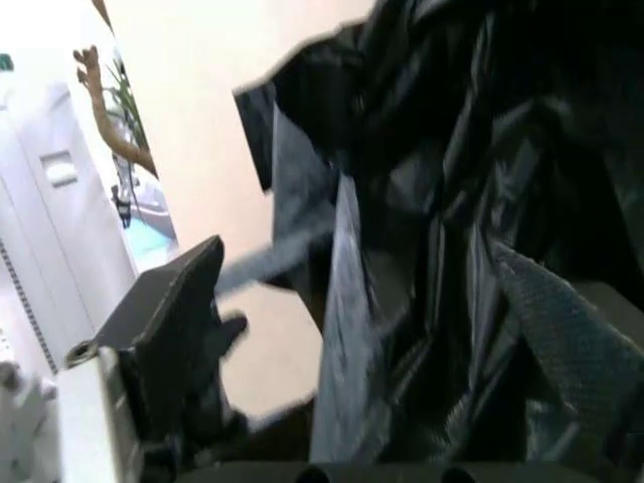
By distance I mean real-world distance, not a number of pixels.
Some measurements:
Q1. how far apart the spot at pixel (309, 379) and the spot at pixel (67, 135)
A1. 96.7 centimeters

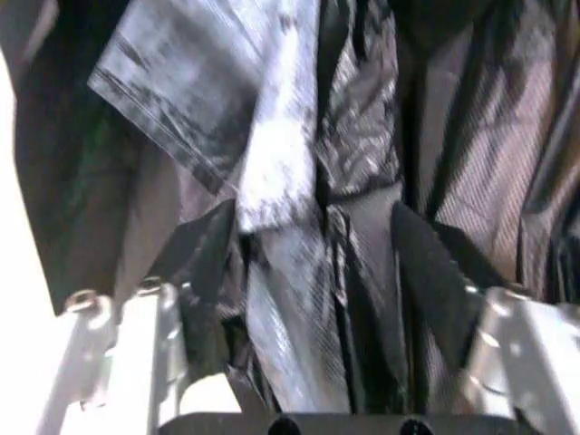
Q2. how far apart the spot at pixel (16, 211) and the spot at pixel (19, 246)
A2. 2.3 centimeters

